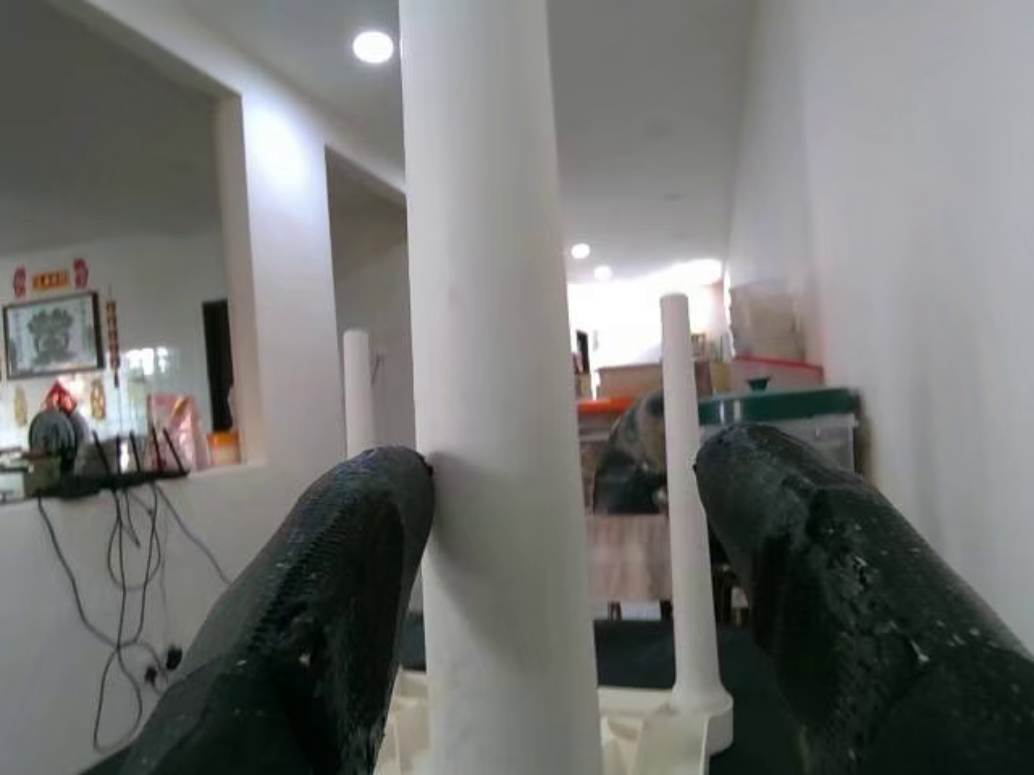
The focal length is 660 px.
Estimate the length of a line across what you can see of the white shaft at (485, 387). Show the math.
Real span ≈ 2.5 cm
Edge pixels: (416, 391), (571, 384)
Apparent span = √((571 - 416)² + (391 - 384)²) = 155 px
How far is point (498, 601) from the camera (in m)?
0.10
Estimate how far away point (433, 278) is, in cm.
10.2
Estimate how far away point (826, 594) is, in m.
0.07
